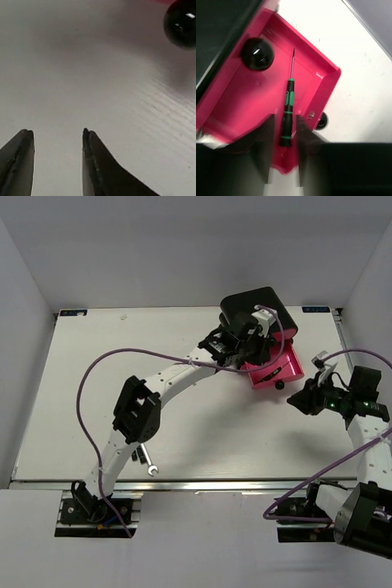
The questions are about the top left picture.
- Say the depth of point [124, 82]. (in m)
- Depth: 0.302 m.
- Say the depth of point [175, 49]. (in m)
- Depth: 0.299 m.
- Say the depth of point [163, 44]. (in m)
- Depth: 0.302 m.
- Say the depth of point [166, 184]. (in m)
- Depth: 0.281 m.
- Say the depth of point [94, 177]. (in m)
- Depth: 0.100 m.
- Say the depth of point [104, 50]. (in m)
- Depth: 0.311 m.
